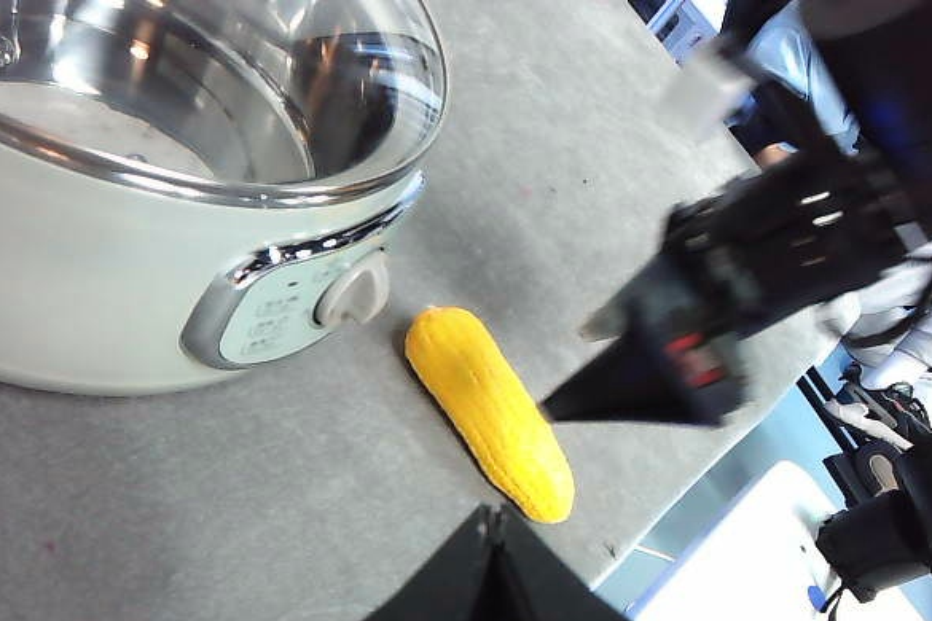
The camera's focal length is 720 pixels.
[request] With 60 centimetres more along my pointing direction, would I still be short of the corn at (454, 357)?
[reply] No
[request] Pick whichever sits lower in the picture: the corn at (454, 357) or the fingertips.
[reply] The fingertips
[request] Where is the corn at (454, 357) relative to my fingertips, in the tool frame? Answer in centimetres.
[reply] left 2.0, down 5.0 and forward 25.1
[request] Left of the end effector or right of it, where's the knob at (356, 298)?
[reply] left
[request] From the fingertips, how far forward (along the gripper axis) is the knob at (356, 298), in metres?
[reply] 0.186
